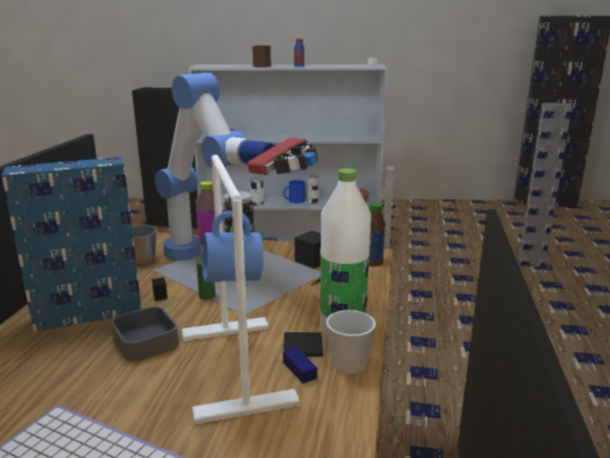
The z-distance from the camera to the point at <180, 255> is 134.0 cm.
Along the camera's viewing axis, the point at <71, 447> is 74.8 cm out.
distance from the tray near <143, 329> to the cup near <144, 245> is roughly 29.2 cm
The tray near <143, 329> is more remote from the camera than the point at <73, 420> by 25.4 cm.
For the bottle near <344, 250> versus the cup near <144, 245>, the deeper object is the cup.
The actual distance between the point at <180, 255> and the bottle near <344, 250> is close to 53.3 cm.
